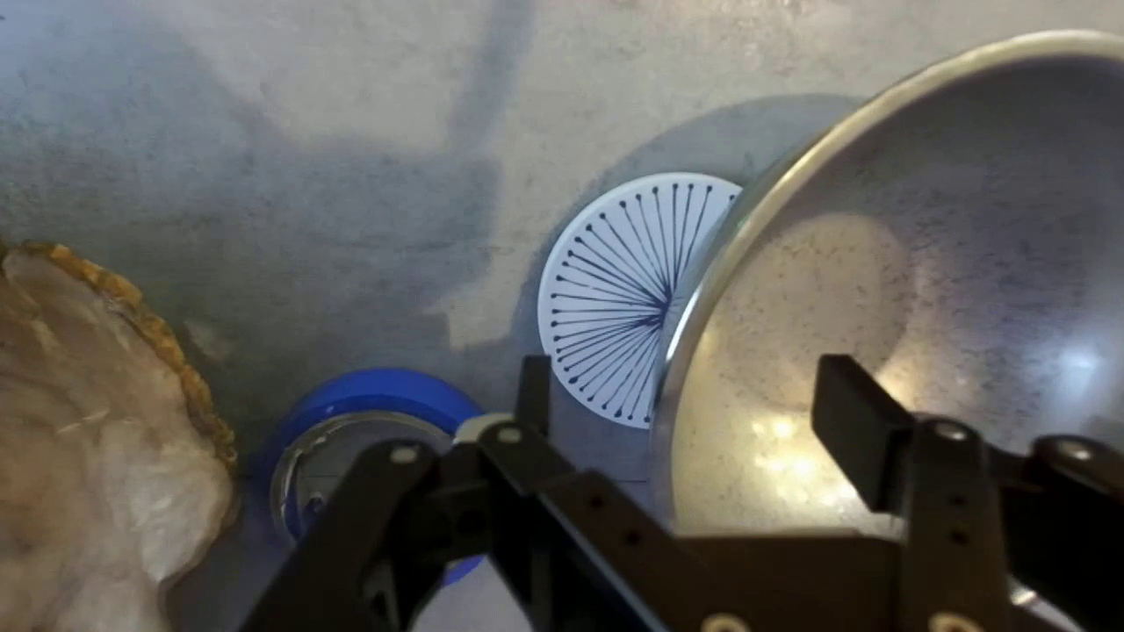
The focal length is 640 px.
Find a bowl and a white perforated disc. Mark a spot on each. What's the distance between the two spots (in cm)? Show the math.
Bowl: pixel (878, 254), depth: about 25.3 cm
White perforated disc: pixel (606, 307), depth: about 24.7 cm
Offset across the image: about 10.9 cm
Depth offset = 25.3 - 24.7 = 0.6 cm
Straight-line distance = sqrt(offset across the image^2 + depth offset^2) = sqrt(10.9^2 + 0.6^2) = 10.9 cm
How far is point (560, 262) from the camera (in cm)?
23.9
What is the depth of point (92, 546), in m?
0.258
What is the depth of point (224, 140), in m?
0.224
